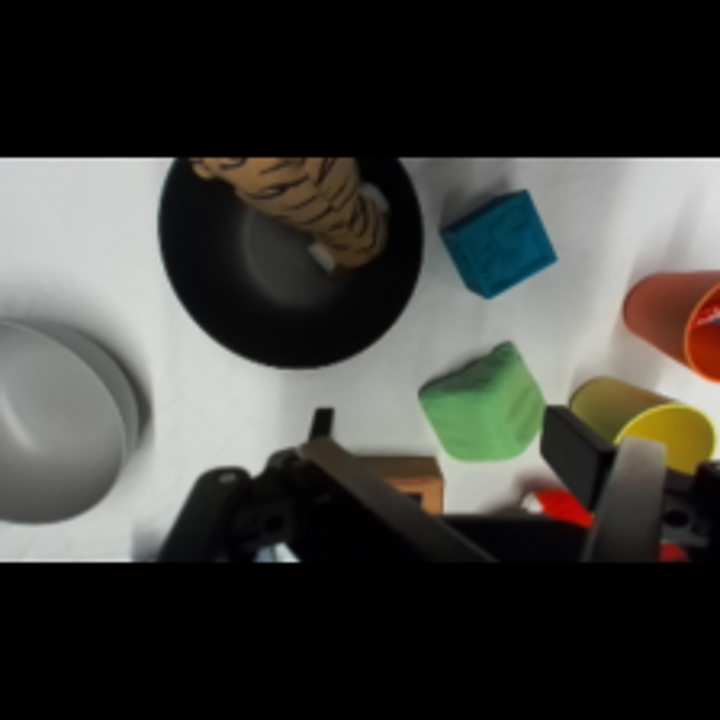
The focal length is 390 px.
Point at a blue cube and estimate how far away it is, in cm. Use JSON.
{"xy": [503, 242], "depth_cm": 27.5}
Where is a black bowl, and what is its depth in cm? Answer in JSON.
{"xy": [252, 281], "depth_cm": 32.4}
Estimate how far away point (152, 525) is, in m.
0.398
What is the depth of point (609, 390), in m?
0.330
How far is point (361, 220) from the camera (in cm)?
25.8
